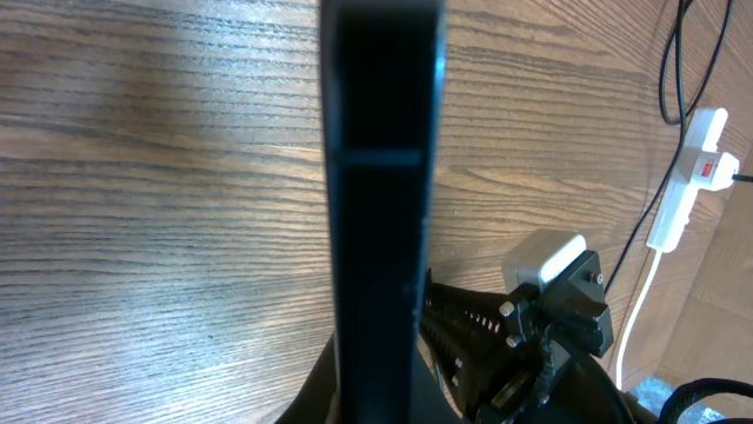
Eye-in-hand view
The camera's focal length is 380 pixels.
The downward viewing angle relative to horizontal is 50°.
